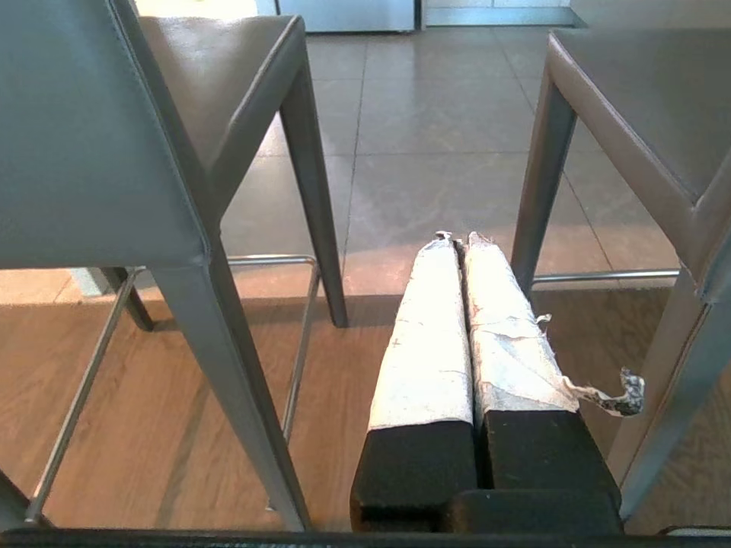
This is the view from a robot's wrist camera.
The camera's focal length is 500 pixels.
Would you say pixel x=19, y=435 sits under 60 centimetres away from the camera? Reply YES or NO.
NO
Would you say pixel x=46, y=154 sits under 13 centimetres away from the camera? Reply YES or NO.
NO
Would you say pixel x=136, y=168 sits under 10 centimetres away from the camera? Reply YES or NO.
NO
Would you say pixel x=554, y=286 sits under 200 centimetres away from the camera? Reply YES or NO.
YES
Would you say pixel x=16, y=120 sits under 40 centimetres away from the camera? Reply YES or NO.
YES
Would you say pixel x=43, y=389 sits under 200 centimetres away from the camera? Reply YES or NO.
YES
